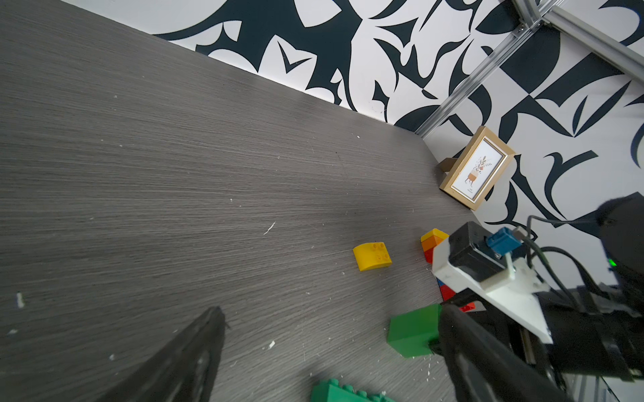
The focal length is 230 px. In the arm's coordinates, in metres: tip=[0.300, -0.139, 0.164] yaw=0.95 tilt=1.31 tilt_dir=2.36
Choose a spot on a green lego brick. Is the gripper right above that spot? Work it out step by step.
Green lego brick: at (412, 327)
Going straight down, the gripper lands at: (233, 377)
Offset right in the image ≈ 0.180 m
Offset up in the image ≈ 0.053 m
Image right, in the arm's axes = (cos(yaw), sin(yaw)) = (cos(0.95), sin(0.95)) = (0.582, 0.813)
Image up, in the arm's axes = (-sin(yaw), cos(yaw)) = (-0.813, 0.582)
Move = offset right · image right + offset up · image up = 0.180 · (0.582, 0.813) + 0.053 · (-0.813, 0.582) = (0.062, 0.177) m
Target = tip + move = (0.300, -0.139) + (0.062, 0.177) = (0.362, 0.038) m
Distance to move = √(0.062² + 0.177²) = 0.188 m
Lined up (within 0.02 m)? 0.188 ≥ 0.02, so no
